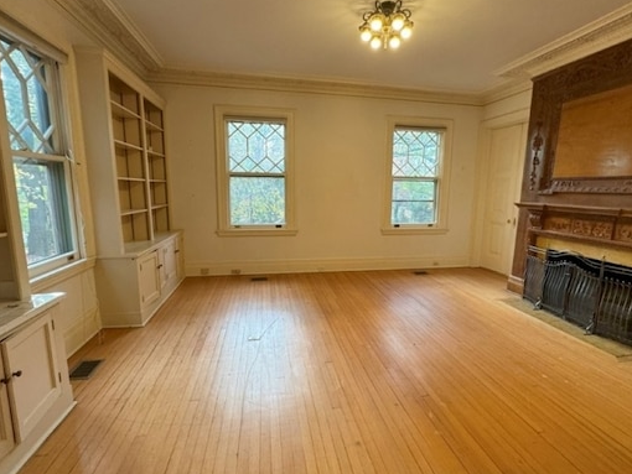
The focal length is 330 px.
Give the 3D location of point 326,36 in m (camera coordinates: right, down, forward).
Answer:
(0.11, -2.05, 3.39)

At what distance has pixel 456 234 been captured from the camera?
5.66m

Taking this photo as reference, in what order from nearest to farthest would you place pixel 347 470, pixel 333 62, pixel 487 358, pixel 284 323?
1. pixel 347 470
2. pixel 487 358
3. pixel 284 323
4. pixel 333 62

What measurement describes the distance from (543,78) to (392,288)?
3132mm

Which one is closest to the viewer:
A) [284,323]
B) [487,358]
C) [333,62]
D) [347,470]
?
[347,470]

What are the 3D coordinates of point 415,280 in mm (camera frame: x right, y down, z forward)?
(1505, 651, 4905)

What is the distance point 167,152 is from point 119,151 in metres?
0.96

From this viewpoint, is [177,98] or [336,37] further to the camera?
[177,98]

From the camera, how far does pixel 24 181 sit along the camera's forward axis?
242 cm

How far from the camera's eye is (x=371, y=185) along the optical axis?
17.3 ft

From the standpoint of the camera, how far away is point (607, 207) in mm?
3052

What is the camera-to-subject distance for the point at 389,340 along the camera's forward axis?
2.95 metres

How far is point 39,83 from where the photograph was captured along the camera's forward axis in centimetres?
258

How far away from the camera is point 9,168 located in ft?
6.13

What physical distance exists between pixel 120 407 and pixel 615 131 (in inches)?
181

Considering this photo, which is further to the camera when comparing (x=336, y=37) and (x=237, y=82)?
(x=237, y=82)

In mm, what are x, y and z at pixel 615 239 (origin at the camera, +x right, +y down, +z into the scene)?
(2809, 24, 3014)

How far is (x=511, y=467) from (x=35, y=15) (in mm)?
4068

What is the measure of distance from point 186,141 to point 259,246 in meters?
1.82

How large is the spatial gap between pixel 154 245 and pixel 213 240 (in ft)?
4.53

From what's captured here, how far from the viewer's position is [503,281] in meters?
4.81

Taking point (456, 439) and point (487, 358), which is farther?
point (487, 358)

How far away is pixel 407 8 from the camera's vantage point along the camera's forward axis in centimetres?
280
